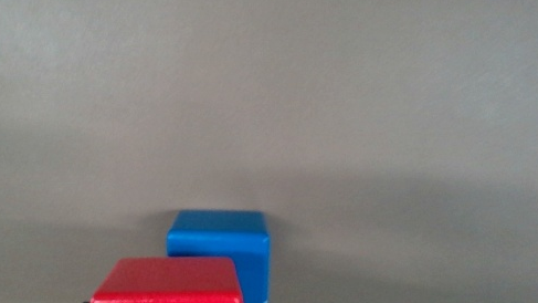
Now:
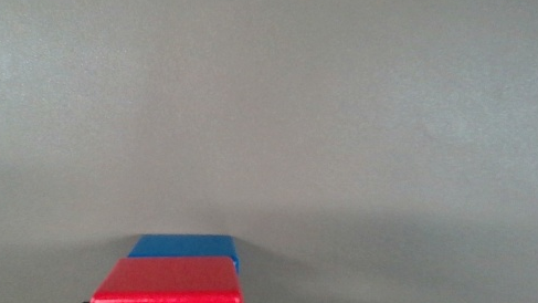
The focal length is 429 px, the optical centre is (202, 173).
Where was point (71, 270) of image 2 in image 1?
[115, 241]
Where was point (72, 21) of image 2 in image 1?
[114, 11]
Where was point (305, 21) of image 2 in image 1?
[336, 8]
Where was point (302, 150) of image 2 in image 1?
[330, 133]
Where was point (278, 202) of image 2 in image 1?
[306, 182]
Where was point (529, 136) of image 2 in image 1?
out of view
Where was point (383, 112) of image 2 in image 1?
[410, 97]
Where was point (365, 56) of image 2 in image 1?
[394, 43]
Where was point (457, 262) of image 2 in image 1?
[476, 240]
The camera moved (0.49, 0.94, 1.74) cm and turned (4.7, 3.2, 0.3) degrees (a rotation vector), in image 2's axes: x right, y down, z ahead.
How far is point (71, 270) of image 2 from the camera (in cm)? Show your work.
Same point in image 1: (115, 241)
Lens distortion: small
Without the rotation = (115, 241) rotated by (-4.7, -3.2, -0.3) degrees = (89, 279)
Shift in x = 89 - 71 = 18 px
Pixels from centre = 89 - 202 = -113 px
Depth = (focal length × move right - pixels from centre × move ahead) / shift = (429 × 0.49 - (-113) × 1.74) / 18 = (210.21 - (-196.62)) / 18 = 406.83 / 18 = 22.6 cm
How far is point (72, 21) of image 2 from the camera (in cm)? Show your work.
Same point in image 1: (114, 11)
Lens distortion: small
Without the rotation = (114, 11) rotated by (-4.7, -3.2, -0.3) degrees = (91, 49)
Shift in y = 49 - 21 = 28 px
Pixels from centre = 49 - 173 = -124 px
Depth = (focal length × move down - pixels from centre × move ahead) / shift = (429 × 0.94 - (-124) × 1.74) / 28 = (403.26 - (-215.76)) / 28 = 619.02 / 28 = 22.1 cm
